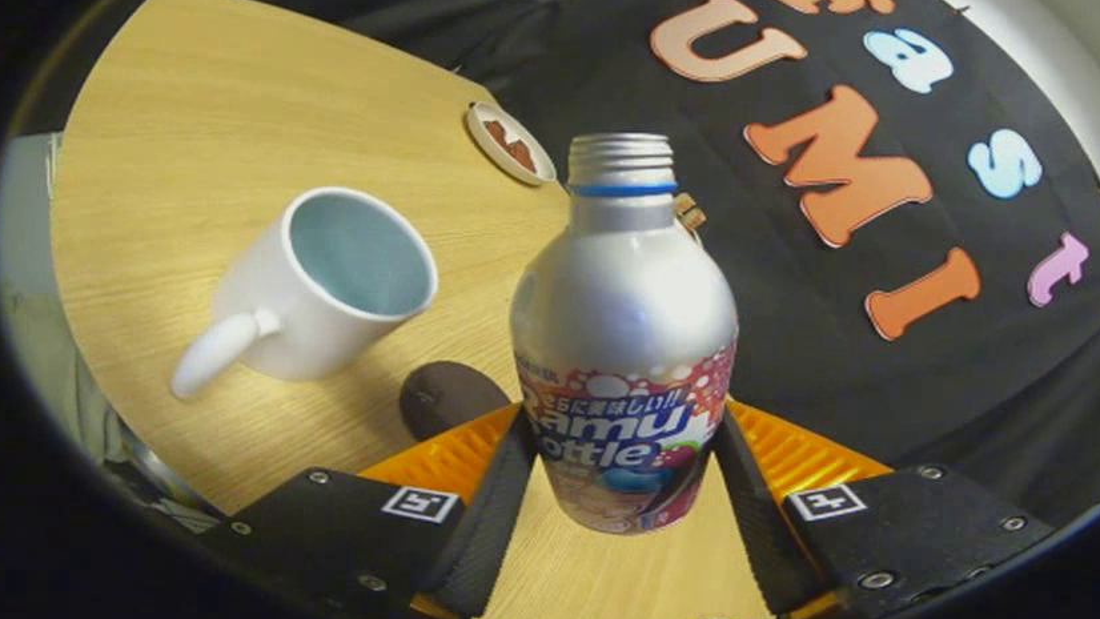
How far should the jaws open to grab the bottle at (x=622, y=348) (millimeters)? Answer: 64 millimeters
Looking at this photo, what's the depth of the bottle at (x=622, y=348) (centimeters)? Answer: 10.3 centimeters
